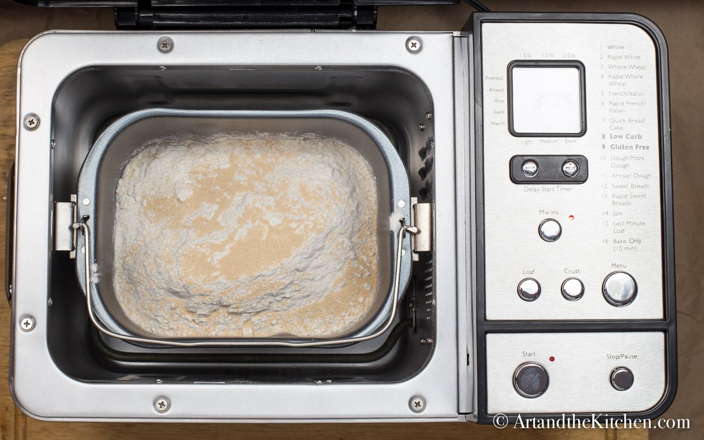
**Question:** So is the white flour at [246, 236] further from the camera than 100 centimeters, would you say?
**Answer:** no

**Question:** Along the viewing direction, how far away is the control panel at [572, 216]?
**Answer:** It's roughly 39.1 centimeters from the lens.

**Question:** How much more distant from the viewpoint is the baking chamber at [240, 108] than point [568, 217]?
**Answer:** My estimate is 5.9 centimeters.

